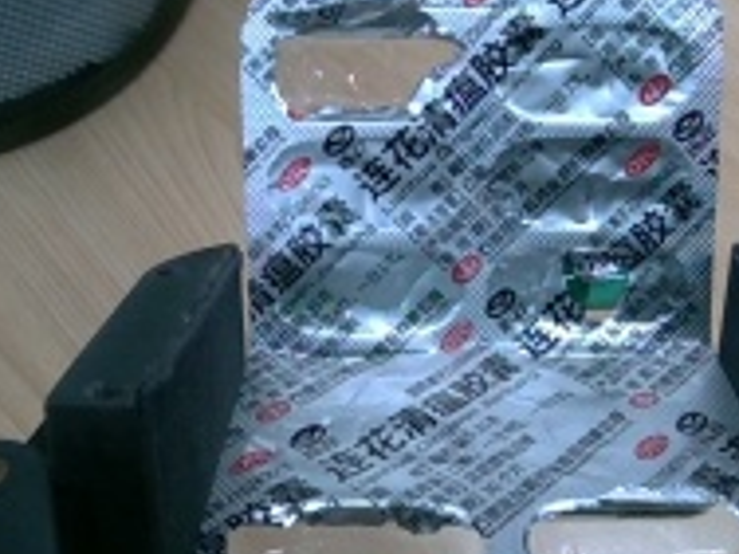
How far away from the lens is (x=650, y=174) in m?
0.121

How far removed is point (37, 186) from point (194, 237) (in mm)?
60

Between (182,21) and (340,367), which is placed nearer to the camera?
(340,367)

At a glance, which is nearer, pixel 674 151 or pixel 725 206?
pixel 674 151

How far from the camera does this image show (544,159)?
0.398 ft

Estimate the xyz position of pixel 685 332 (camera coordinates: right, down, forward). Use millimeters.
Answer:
(47, 8, 125)

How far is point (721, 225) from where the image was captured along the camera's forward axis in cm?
27.3

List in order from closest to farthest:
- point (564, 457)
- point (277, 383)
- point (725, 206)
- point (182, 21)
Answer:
1. point (564, 457)
2. point (277, 383)
3. point (725, 206)
4. point (182, 21)

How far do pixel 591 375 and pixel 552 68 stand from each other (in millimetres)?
43

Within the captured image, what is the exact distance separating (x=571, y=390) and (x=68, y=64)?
9.42 inches

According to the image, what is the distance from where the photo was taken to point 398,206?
124mm

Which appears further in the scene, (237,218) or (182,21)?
(182,21)

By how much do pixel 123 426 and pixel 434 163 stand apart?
67 millimetres

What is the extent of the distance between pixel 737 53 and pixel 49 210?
0.247 metres

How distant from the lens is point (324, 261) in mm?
126

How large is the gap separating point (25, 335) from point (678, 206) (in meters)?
0.217

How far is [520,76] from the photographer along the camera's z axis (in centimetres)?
11.9

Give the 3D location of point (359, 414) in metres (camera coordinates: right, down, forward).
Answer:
(-0.001, 0.017, 0.106)

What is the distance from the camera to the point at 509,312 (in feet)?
0.416

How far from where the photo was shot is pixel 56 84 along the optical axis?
29.4 cm

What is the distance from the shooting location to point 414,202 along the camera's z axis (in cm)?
12.4

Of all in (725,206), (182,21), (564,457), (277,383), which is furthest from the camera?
(182,21)

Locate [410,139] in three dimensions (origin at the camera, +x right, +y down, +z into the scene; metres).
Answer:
(0.006, -0.020, 0.122)
